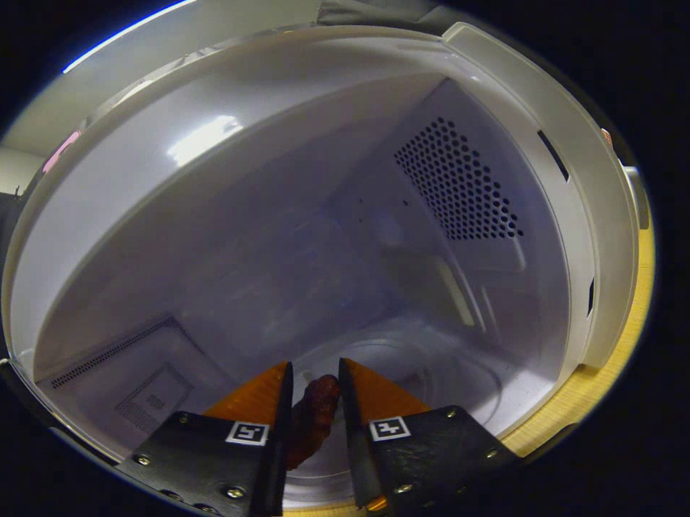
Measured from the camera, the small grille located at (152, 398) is 12.0 centimeters away.
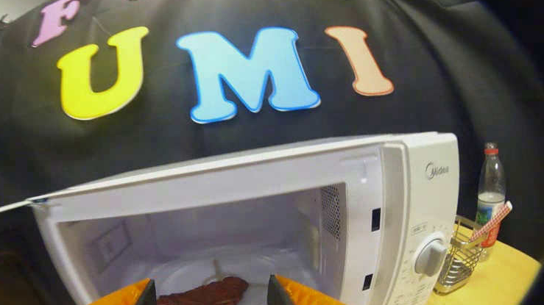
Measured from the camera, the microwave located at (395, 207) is 16.8 centimeters away.
